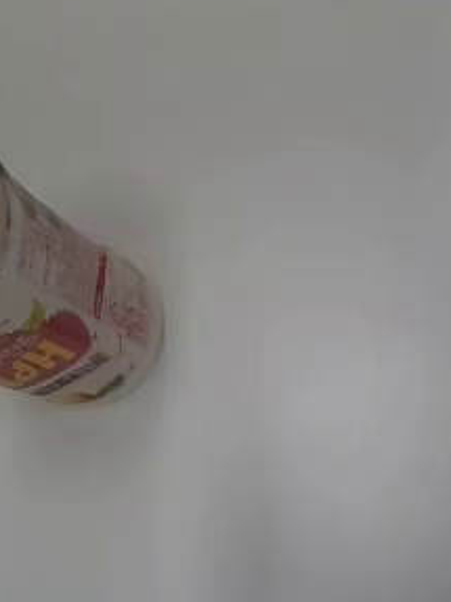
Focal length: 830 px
The range from the camera to the point at (202, 84) is 38 cm.
The point at (361, 468) lies at a distance from the point at (202, 84) of about 19 cm.
In the real scene, the point at (288, 250) and the point at (95, 17) are separated by 16 cm, point to point.
In this image, the depth of the point at (288, 250) is roughly 36 cm.
The point at (412, 30) and the point at (40, 389) are 22 cm apart.
Seen from the camera, the point at (412, 30) lies at a depth of 36 cm.
The range from the camera to the point at (53, 7) is 41 cm.
Looking at the point at (361, 468) and the point at (95, 17), what sits nearer the lens is the point at (361, 468).
